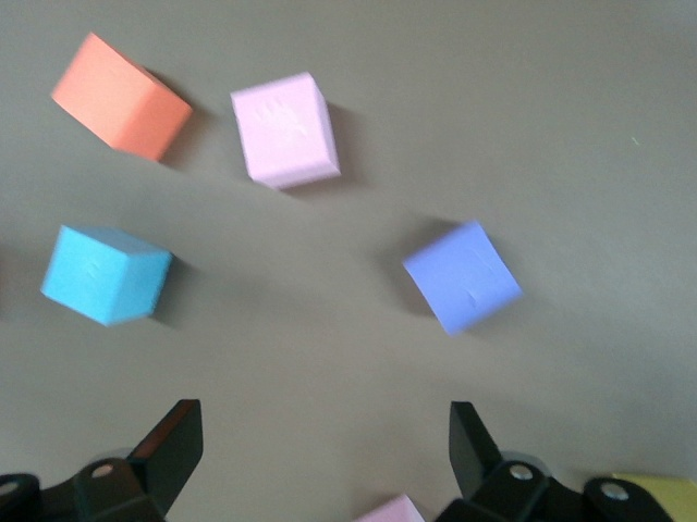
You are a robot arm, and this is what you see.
What's the camera's distance to the orange block at (105, 89)?
A. 12.4 inches
B. 3.0 inches
C. 25.1 inches
D. 6.2 inches
Answer: A. 12.4 inches
Determine whether the purple block at (465, 283) is narrower than 1 inch.
A. Yes
B. No
Answer: B. No
Tell me the distance from the viewpoint to the purple block at (465, 283).
A. 11.7 inches
B. 16.6 inches
Answer: A. 11.7 inches
